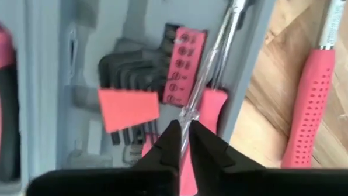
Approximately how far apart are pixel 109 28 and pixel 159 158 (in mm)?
96

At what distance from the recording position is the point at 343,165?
185 millimetres

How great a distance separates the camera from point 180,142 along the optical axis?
8.1 centimetres

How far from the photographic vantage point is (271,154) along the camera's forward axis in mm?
170

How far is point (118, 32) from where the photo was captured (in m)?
0.125

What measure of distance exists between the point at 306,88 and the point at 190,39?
0.312 feet

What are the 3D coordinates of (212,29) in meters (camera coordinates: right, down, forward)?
(0.026, -0.046, 0.128)

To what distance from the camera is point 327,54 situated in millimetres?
132

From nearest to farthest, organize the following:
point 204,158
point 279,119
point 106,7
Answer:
point 204,158 → point 106,7 → point 279,119

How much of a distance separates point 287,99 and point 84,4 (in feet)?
0.542

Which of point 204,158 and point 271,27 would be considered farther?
point 271,27

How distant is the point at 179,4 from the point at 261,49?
0.224ft

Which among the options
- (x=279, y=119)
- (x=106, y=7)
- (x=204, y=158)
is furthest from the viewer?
(x=279, y=119)

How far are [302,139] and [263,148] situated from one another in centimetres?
3.1

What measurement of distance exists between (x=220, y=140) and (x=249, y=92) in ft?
0.269

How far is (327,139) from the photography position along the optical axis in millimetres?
173

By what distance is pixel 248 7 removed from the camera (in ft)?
0.404

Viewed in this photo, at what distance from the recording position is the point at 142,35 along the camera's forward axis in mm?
126

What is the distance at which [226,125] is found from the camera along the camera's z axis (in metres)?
0.136

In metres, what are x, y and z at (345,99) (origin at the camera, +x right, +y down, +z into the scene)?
(0.146, 0.002, 0.163)

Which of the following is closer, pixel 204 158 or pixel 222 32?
pixel 204 158

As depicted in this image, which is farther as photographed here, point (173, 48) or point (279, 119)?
point (279, 119)

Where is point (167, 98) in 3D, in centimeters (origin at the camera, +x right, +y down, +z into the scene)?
(-0.5, 0.1, 13.2)
